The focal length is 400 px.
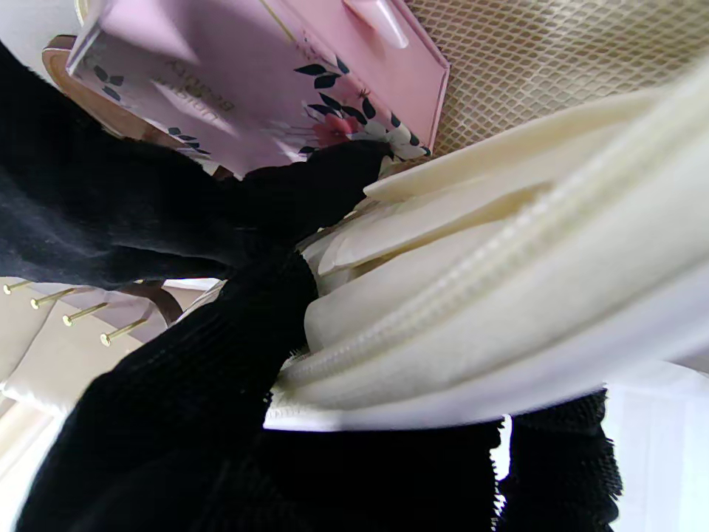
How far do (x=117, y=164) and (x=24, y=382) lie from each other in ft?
1.85

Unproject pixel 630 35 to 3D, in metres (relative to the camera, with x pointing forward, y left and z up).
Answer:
(0.174, -0.112, 0.094)

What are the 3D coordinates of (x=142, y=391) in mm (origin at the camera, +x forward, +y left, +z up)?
(63, 35, -21)

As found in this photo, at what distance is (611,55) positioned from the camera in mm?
180

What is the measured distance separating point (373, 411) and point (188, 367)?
40 millimetres

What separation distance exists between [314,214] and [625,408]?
377mm

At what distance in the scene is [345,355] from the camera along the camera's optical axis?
3.41 inches

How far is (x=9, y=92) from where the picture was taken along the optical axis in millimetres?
85

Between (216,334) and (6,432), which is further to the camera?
(6,432)

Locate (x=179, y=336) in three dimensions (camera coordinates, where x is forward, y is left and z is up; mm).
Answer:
(71, 32, -13)

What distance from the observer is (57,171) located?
9.0 cm

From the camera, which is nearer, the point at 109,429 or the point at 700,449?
the point at 109,429

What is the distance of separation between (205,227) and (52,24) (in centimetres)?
36.0

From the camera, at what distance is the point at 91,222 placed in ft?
0.32

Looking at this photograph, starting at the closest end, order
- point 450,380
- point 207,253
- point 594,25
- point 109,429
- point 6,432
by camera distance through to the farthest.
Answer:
point 109,429 → point 450,380 → point 207,253 → point 594,25 → point 6,432

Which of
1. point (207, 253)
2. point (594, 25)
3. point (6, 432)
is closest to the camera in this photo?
point (207, 253)

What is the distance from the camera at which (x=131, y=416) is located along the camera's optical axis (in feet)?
0.20

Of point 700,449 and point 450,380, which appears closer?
point 450,380

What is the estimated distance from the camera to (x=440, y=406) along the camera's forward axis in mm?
83

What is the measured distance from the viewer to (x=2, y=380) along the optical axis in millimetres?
499

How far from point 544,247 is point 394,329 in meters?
0.03

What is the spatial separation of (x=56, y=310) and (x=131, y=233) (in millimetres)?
603

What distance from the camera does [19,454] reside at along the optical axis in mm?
414
